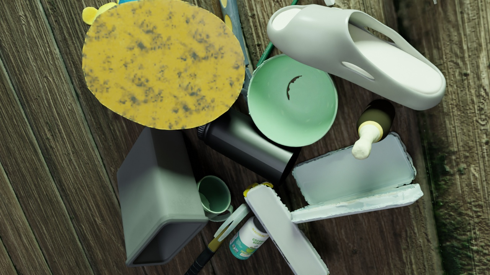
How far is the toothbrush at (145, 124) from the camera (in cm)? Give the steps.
Opposite edges: (117, 114), (185, 129)
Real span across the view ≈ 15.5 cm
Span in the image = √((185 − 117)² + (129 − 114)²) = 70 px
Focal length ≈ 350 px
Depth = focal length × real span ÷ span in the image = 350 × 15.5 ÷ 70 = 77.5 cm
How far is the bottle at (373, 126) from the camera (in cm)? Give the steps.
Opposite edges: (390, 102), (353, 156)
Real span across the view ≈ 9.1 cm
Span in the image = √((390 − 353)² + (156 − 102)²) = 65 px
Depth = focal length × real span ÷ span in the image = 350 × 9.1 ÷ 65 = 49.0 cm
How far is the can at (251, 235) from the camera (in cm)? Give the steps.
Opposite edges: (261, 225), (232, 254)
Real span across the view ≈ 8.7 cm
Span in the image = √((261 − 232)² + (254 − 225)²) = 41 px
Depth = focal length × real span ÷ span in the image = 350 × 8.7 ÷ 41 = 74.3 cm
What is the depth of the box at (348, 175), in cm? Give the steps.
Opposite edges: (291, 212), (416, 172)
Real span across the view ≈ 22.3 cm
Span in the image = √((416 − 291)² + (212 − 172)²) = 131 px
Depth = focal length × real span ÷ span in the image = 350 × 22.3 ÷ 131 = 59.6 cm
